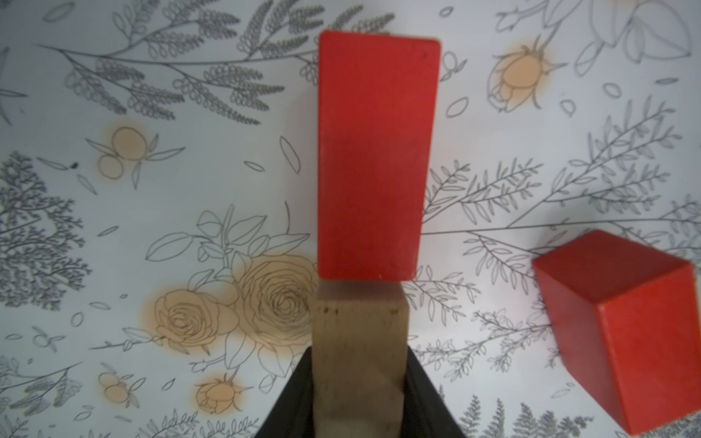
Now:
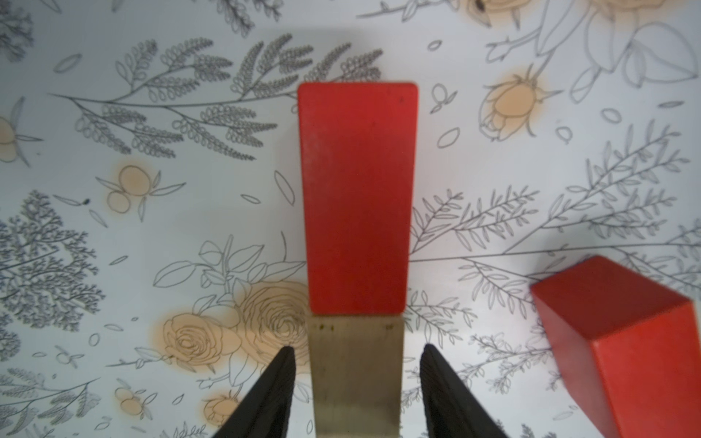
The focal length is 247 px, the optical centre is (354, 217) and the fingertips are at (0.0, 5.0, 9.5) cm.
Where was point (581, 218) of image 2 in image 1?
[582, 192]
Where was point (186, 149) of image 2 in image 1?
[186, 111]
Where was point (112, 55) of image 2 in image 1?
[109, 5]
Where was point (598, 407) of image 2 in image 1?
[600, 375]
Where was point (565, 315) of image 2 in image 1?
[569, 283]
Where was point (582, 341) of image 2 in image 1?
[587, 307]
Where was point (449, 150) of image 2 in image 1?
[458, 120]
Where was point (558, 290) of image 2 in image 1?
[560, 263]
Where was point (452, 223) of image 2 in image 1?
[458, 195]
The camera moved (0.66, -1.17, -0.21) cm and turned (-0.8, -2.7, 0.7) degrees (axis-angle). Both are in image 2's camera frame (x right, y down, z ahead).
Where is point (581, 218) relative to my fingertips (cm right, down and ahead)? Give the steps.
Match in image 1: (582, 192)
Lens distortion: small
Corrected for the turn = (582, 192) rotated by (0.8, 2.7, -0.7) degrees = (605, 184)
Parallax in y = 184 - 218 = -34 px
Pixels from centre = 184 - 217 = -33 px
Depth = (focal length * move down - pixels from centre * move ahead) / parallax = (247 * (-1.17) - (-33) * (-0.21)) / (-34) = (-288.99 - 6.93) / (-34) = -295.92 / (-34) = 8.7 cm
Right of the camera = (x - centre x) * depth / focal length = (581 - 354) * 8.7 / 247 = 8.0 cm
Down from the camera = (y - centre y) * depth / focal length = (218 - 217) * 8.7 / 247 = 0.0 cm
Offset = (right, down, depth) - fingertips = (8.0, 0.0, 8.7) - (0.0, 5.0, 9.5) = (8.0, -5.0, -0.8) cm
Between the fingers? no
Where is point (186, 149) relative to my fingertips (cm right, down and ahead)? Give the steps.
Match in image 1: (186, 111)
Lens distortion: small
Corrected for the turn = (186, 111) rotated by (0.8, 2.7, -0.7) degrees = (200, 112)
Parallax in y = 112 - 149 = -37 px
Pixels from centre = 112 - 217 = -105 px
Depth = (focal length * move down - pixels from centre * move ahead) / parallax = (247 * (-1.17) - (-105) * (-0.21)) / (-37) = (-288.99 - 22.05) / (-37) = -311.04 / (-37) = 8.4 cm
Right of the camera = (x - centre x) * depth / focal length = (186 - 354) * 8.4 / 247 = -5.7 cm
Down from the camera = (y - centre y) * depth / focal length = (149 - 217) * 8.4 / 247 = -2.3 cm
Offset = (right, down, depth) - fingertips = (-5.7, -2.3, 8.4) - (0.0, 5.0, 9.5) = (-5.7, -7.3, -1.1) cm
Between the fingers? no
